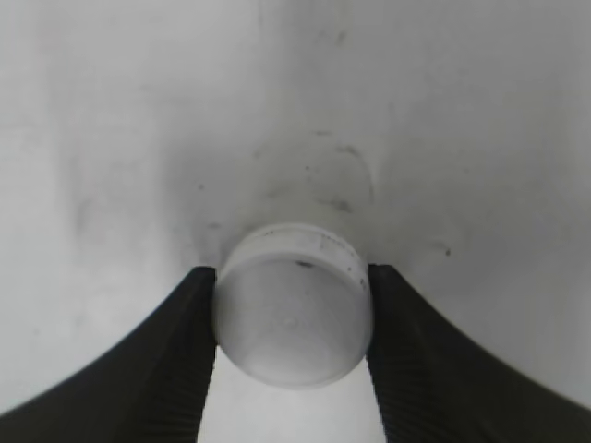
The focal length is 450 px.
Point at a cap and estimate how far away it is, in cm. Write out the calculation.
Position in the image: (293, 318)
Edge pixels: (292, 223), (292, 388)
Size in the image = 388 - 223 = 165 px
True size ≈ 3.9 cm
Depth = focal length · true size / size in the image = 450 · 3.9 / 165 = 10.6 cm
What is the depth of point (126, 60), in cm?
10.6
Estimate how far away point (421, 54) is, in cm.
10.1
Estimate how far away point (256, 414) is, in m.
0.14
